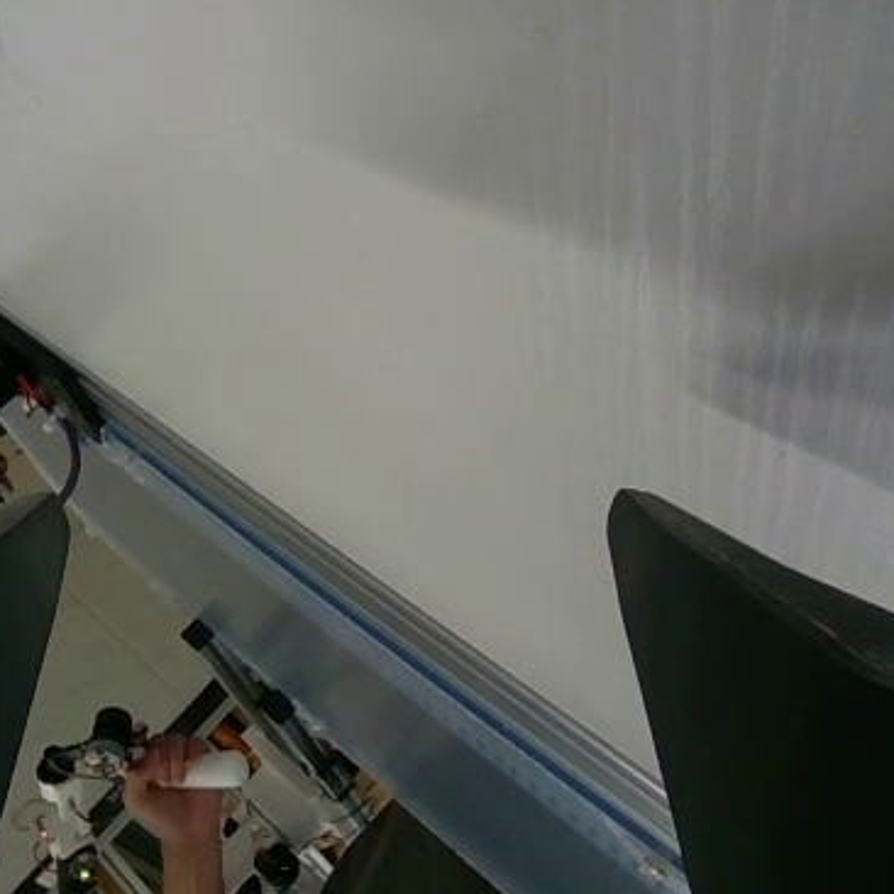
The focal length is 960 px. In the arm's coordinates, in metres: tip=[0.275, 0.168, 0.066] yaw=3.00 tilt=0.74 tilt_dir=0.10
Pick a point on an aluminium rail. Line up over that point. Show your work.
Aluminium rail: pixel (396, 619)
Where the gripper would land: (551, 287)
Offset right in the image ≈ -0.027 m
Offset up in the image ≈ -0.271 m
Image right, in the arm's axes = (cos(yaw), sin(yaw)) = (cos(3.00), sin(3.00)) = (-0.990, 0.141)
Image up, in the arm's axes = (-sin(yaw), cos(yaw)) = (-0.141, -0.990)
Move = offset right × image right + offset up × image up = -0.027 × (-0.990, 0.141) + (-0.271) × (-0.141, -0.990) = (0.065, 0.264) m
Goal = tip + move = (0.275, 0.168) + (0.065, 0.264) = (0.340, 0.432) m
Distance to move = √(0.065² + 0.264²) = 0.272 m
Lined up before moving (within 0.02 m)? 0.272 ≥ 0.02, so no
